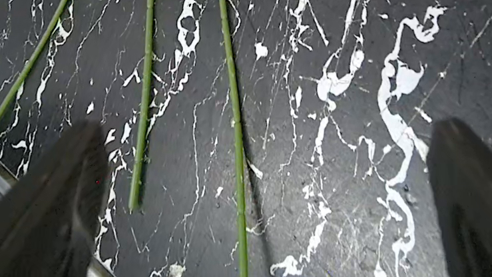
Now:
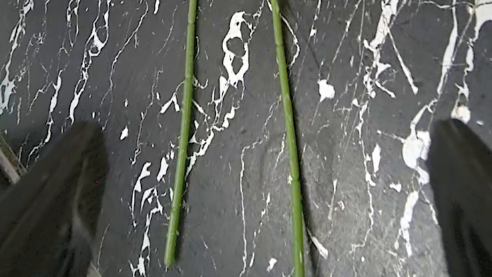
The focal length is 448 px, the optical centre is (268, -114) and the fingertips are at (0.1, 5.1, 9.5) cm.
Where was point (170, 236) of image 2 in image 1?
[133, 185]
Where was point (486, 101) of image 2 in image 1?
[374, 45]
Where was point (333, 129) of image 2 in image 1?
[266, 80]
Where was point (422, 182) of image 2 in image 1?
[330, 109]
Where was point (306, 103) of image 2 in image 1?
[246, 62]
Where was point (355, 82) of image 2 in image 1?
[283, 42]
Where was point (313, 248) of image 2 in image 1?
[251, 172]
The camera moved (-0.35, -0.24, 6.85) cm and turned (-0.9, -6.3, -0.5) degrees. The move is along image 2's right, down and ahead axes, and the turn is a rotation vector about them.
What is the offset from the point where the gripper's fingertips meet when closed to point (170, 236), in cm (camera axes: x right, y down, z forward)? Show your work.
Same point in image 1: (133, 185)
Lens distortion: small
With the camera's turn undone = (133, 185) rotated by (0.9, 6.3, 0.5) degrees = (184, 166)
Shift in y = 166 − 236 = -70 px
Pixels from centre = 166 − (-114) = 280 px
Depth = (focal length × move down − pixels from centre × move ahead) / shift = (448 × (-0.24) − 280 × 6.85) / (-70) = (-107.52 − 1918) / (-70) = -2025.52 / (-70) = 28.9 cm
Right of the camera ≈ -6.3 cm
Down from the camera ≈ 21.0 cm
Offset = (right, down, depth) − fingertips = (-6.3, 21.0, 28.9) − (0.1, 5.1, 9.5) = (-6.4, 15.9, 19.4) cm
Between the fingers? no
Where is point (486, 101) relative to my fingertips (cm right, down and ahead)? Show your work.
Same point in image 1: (374, 45)
Lens distortion: small
With the camera's turn undone = (374, 45) rotated by (0.9, 6.3, 0.5) degrees = (425, 43)
Shift in x = 425 − 486 = -61 px
Pixels from centre = 425 − 268 = 157 px
Depth = (focal length × move right − pixels from centre × move ahead) / shift = (448 × (-0.35) − 157 × 6.85) / (-61) = (-156.8 − 1075.45) / (-61) = -1232.25 / (-61) = 20.2 cm
Right of the camera ≈ 9.9 cm
Down from the camera ≈ 9.1 cm
Offset = (right, down, depth) − fingertips = (9.9, 9.1, 20.2) − (0.1, 5.1, 9.5) = (9.8, 4.0, 10.7) cm
Between the fingers? no
